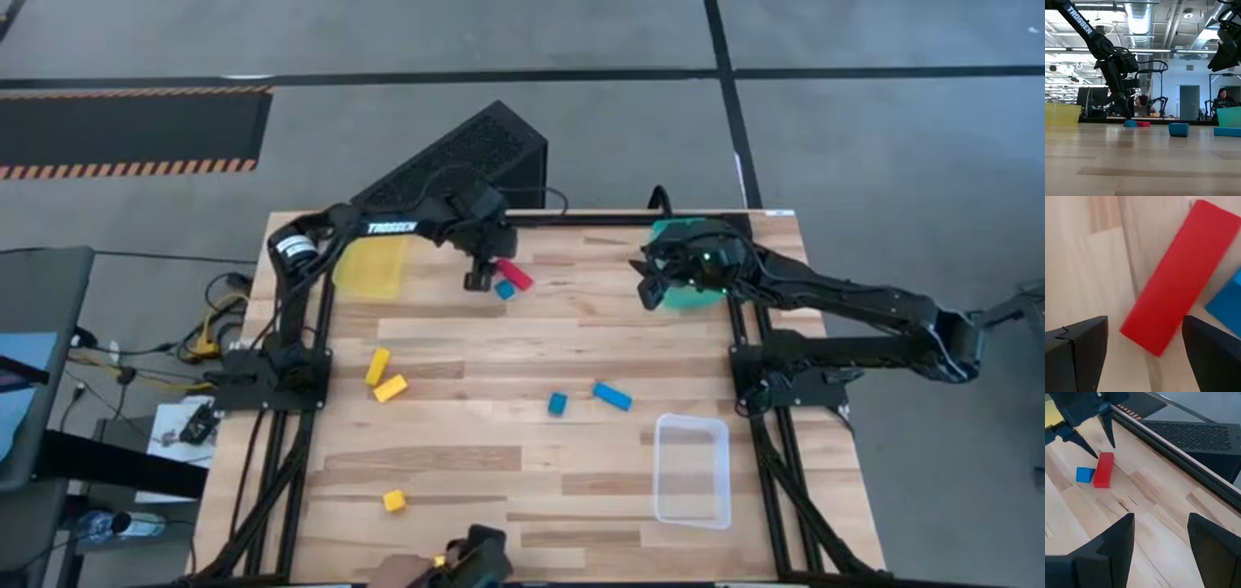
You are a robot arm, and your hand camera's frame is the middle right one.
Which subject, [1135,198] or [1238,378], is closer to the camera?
[1238,378]

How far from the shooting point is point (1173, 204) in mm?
135

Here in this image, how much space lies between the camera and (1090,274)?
5.56 inches

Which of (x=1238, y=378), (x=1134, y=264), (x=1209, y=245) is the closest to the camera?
(x=1238, y=378)

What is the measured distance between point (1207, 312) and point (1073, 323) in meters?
0.088

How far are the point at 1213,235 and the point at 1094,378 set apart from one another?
9.4 cm

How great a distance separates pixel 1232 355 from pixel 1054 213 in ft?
0.476

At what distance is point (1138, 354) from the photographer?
0.442 ft

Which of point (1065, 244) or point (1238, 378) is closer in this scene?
point (1238, 378)

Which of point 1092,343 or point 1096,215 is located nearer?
point 1092,343

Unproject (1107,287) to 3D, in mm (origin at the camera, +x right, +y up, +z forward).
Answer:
(-24, 4, 139)

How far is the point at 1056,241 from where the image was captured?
146mm

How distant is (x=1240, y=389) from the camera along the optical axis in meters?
0.064

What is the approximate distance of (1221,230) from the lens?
116 millimetres

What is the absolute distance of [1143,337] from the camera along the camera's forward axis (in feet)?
0.391

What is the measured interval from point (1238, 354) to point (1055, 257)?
130 millimetres

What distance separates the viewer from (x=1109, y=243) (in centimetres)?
14.0

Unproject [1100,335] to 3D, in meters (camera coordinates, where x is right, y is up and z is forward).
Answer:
(-0.018, -0.017, 0.086)

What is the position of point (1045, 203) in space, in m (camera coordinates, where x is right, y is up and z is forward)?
(-0.072, 0.067, 0.148)

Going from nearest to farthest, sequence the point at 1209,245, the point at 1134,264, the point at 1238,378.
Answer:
the point at 1238,378 < the point at 1209,245 < the point at 1134,264

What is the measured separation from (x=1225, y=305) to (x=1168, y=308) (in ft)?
0.103

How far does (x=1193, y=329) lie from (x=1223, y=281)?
0.167 ft

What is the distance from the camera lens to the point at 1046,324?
0.144 metres
